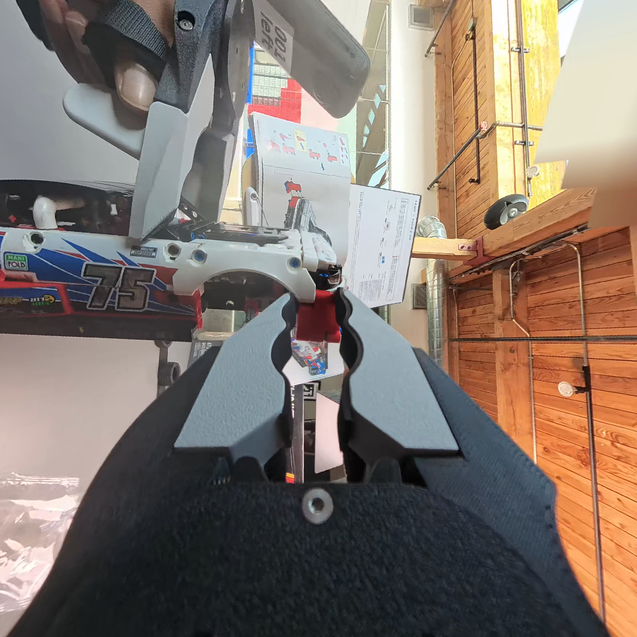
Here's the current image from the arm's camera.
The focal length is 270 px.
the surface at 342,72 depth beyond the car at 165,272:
3.3 cm.
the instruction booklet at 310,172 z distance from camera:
48.6 cm.
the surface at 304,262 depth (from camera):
14.3 cm.
